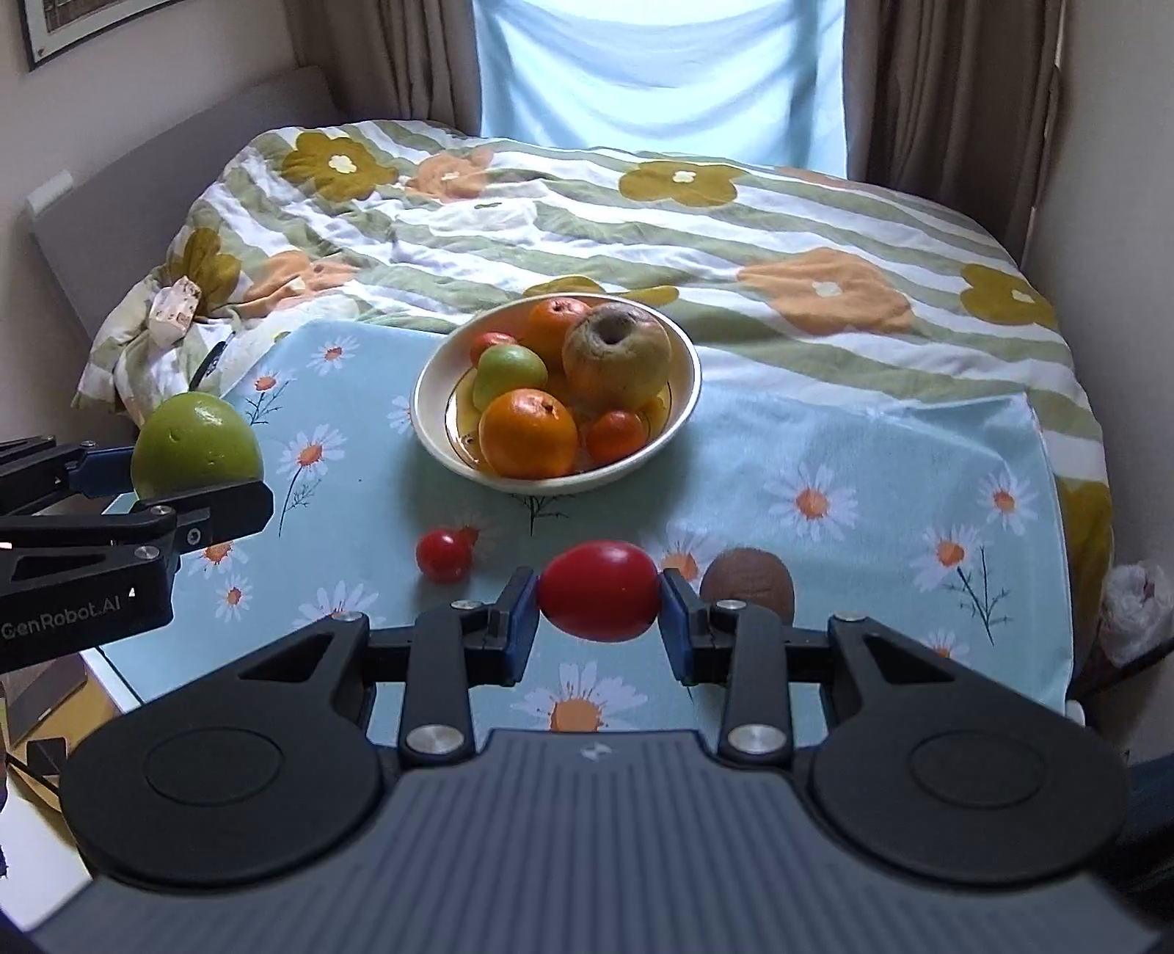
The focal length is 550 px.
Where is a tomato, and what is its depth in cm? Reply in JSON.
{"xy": [596, 591], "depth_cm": 12.9}
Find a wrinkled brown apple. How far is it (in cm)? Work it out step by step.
Pixel: (617, 352)
Edges: (563, 349), (669, 362)
Span in the image = sqrt((669 - 563)**2 + (362 - 349)**2) = 107 px
Actual span ~ 6.8 cm
Distance = focal length * actual span / span in the image = 550 * 6.8 / 107 = 35.0 cm
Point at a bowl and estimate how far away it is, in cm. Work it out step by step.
Pixel: (446, 365)
Edges: (412, 394), (698, 394)
Span in the image = 698 - 412 = 286 px
Actual span ~ 19.6 cm
Distance = focal length * actual span / span in the image = 550 * 19.6 / 286 = 37.7 cm
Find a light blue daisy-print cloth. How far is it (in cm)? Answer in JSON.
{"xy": [915, 518], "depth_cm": 30.5}
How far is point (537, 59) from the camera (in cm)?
135.1
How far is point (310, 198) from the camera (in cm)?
108.2
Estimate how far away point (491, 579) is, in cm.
30.6
